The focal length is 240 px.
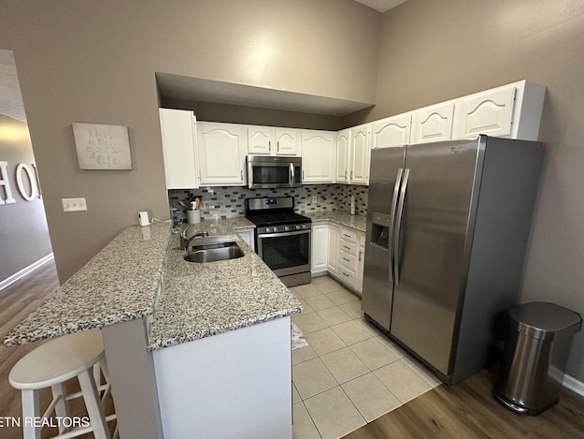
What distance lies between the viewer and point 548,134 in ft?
5.68

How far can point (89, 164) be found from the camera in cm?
204

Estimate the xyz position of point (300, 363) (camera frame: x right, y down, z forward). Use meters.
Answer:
(0.07, 1.18, 2.01)

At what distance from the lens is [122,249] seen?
144 cm

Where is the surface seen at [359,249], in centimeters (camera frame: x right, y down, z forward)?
(80, 35, 288)

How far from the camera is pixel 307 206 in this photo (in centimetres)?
383

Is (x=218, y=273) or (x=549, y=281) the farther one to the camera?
(x=549, y=281)

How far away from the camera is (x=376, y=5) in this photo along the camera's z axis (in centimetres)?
276

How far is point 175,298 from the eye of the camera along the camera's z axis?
1222 millimetres

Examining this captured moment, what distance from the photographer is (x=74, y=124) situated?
6.43 ft

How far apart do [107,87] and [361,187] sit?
3025 millimetres

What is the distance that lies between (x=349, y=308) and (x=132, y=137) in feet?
9.16

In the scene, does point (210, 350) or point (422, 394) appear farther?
point (422, 394)

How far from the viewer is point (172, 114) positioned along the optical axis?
7.57 ft

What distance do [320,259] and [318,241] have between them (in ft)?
0.88

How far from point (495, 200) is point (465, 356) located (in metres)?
1.13

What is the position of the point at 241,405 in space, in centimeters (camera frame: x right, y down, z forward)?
(-23, 86, 114)

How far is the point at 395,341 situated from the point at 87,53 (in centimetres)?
353

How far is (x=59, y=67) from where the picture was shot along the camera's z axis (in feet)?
6.17

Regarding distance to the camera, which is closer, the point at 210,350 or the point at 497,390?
the point at 210,350

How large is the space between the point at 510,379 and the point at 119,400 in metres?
2.23

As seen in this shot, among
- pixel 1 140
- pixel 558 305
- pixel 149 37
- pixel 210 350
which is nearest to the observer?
pixel 210 350

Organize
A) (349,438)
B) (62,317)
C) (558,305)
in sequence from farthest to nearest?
(558,305)
(349,438)
(62,317)
